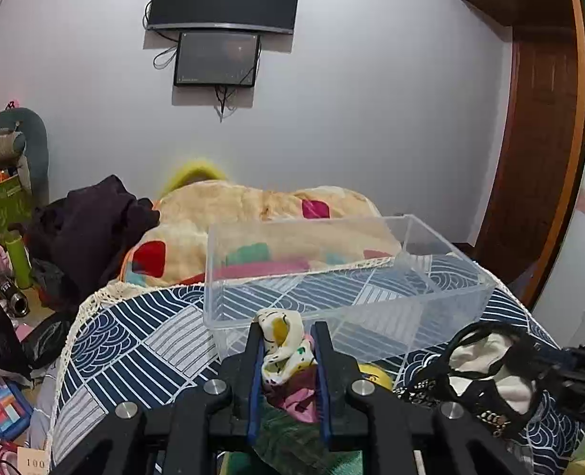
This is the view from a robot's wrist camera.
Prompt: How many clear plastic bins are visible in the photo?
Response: One bin

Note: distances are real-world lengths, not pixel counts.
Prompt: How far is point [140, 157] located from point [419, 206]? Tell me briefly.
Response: The straight-line distance between point [140, 157] and point [419, 206] is 1.81 metres.

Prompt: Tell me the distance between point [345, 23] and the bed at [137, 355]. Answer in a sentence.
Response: The 3D distance between point [345, 23] and the bed at [137, 355] comes to 1.75 metres.

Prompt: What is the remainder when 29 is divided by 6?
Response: The remainder is 5.

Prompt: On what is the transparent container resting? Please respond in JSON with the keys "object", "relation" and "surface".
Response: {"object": "transparent container", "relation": "on", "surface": "patterned bedding"}

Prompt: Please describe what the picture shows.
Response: The picture shows a cluttered room in which a clear plastic bin stands on patterned bedding before a plain grey wall, with dark gripper parts and assorted fabrics in the foreground.

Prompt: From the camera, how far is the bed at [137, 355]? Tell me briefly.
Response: The bed at [137, 355] is at a depth of 0.23 metres.

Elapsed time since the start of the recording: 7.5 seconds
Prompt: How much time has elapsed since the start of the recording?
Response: A total of 7.5 seconds has elapsed since the start of the recording.

